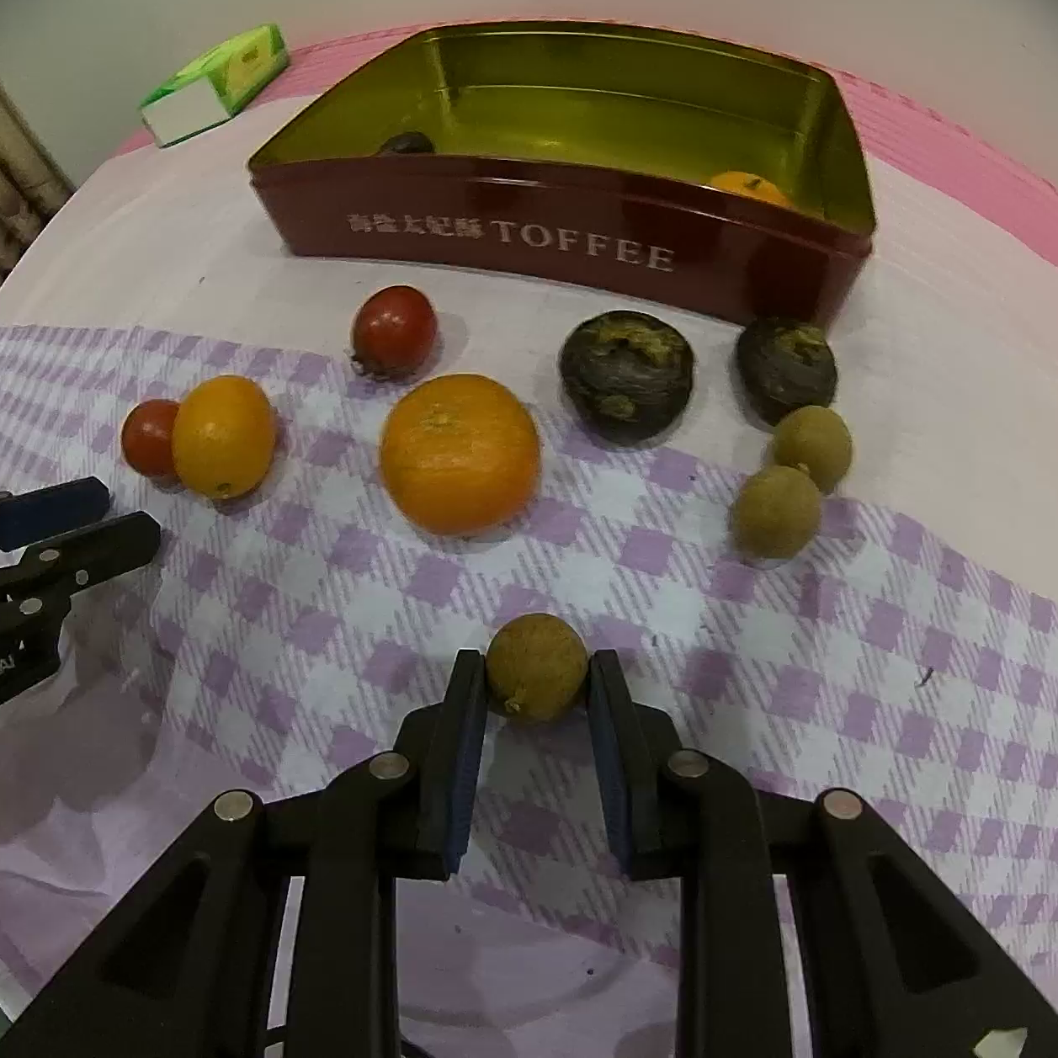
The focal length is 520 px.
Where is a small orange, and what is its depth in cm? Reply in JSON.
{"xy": [460, 455], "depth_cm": 11.8}
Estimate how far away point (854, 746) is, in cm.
11.3
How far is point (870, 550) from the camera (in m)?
0.128
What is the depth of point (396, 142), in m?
0.169
